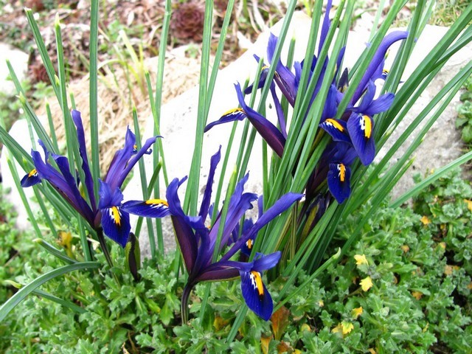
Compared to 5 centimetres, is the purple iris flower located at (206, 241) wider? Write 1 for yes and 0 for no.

1

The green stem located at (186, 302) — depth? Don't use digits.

Thirty-five centimetres.

